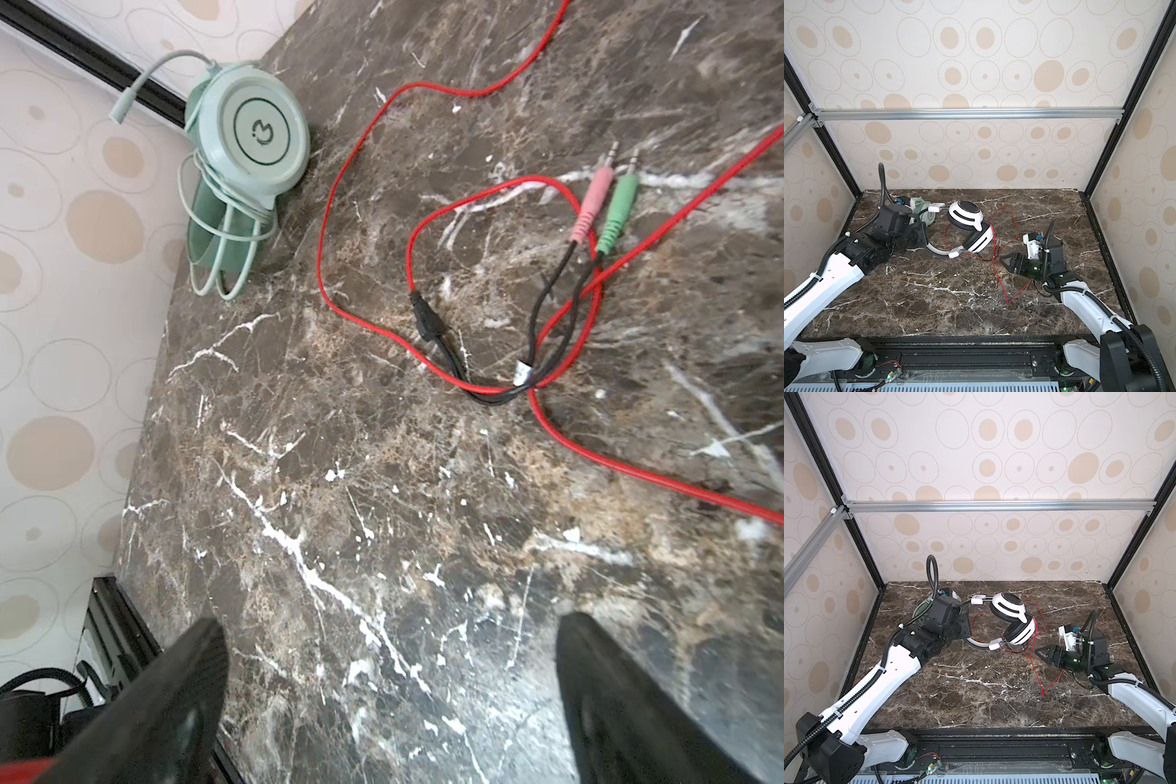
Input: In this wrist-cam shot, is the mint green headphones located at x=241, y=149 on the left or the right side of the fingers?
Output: To reach the mint green headphones located at x=241, y=149, the hand has to go left.
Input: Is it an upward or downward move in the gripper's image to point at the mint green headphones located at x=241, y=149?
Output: For the jaws to point directly at the mint green headphones located at x=241, y=149, the camera frame direction is up.
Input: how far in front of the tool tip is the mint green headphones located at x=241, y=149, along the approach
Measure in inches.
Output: Along the tool axis, the mint green headphones located at x=241, y=149 sits beyond the tool tip by 15.1 in.
